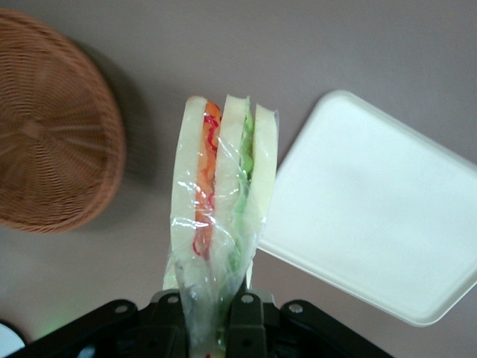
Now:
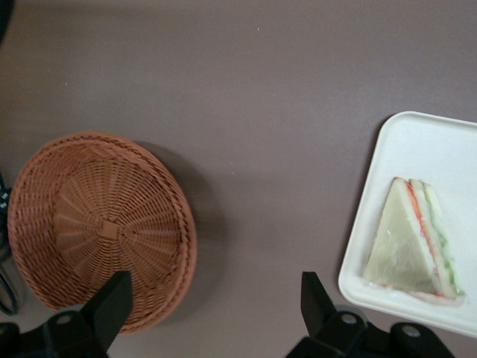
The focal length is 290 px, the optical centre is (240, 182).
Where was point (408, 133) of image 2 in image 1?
[342, 111]
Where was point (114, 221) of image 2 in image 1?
[39, 121]
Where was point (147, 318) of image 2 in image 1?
[62, 223]
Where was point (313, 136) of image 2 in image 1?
[259, 90]
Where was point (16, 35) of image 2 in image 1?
out of view
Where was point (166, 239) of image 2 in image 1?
[93, 153]
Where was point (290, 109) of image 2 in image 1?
[244, 55]
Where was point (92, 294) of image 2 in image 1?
[7, 189]
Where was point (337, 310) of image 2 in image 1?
on the gripper
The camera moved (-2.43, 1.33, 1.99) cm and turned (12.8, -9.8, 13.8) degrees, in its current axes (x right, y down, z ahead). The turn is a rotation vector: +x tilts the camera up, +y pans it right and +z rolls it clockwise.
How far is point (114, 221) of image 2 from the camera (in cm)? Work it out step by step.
Same point in image 1: (39, 121)
Lens distortion: small
Without the rotation = (39, 121) rotated by (-12.8, 9.8, -13.8) degrees = (105, 228)
Disparity in x = 105 - 114 = -9 px, too small to triangulate
Depth ≈ 44.3 cm
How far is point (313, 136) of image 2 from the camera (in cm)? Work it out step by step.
Same point in image 1: (259, 90)
Lens distortion: small
Without the rotation = (259, 90) rotated by (-12.8, 9.8, -13.8) degrees = (293, 148)
Disparity in x = 293 - 313 = -20 px
Pixels from centre = 293 - 240 = 53 px
Depth = (focal length · move right - pixels from centre · move ahead) / disparity = (290 · (-2.43) - 53 · 1.99) / (-20) = (-704.7 - 105.47) / (-20) = -810.17 / (-20) = 40.5 cm
